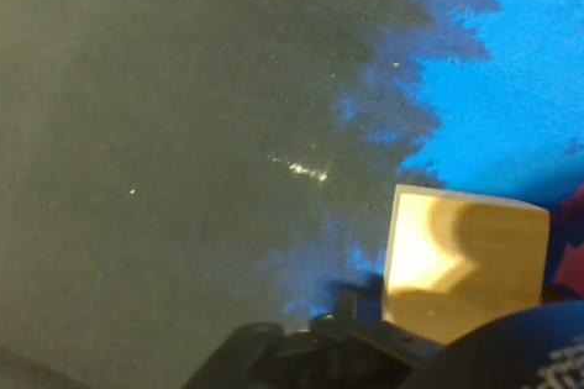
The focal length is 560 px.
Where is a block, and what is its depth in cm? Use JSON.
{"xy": [468, 238], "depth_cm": 22.1}
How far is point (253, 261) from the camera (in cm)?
28.1
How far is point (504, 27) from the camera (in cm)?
28.0
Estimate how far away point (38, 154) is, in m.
0.28
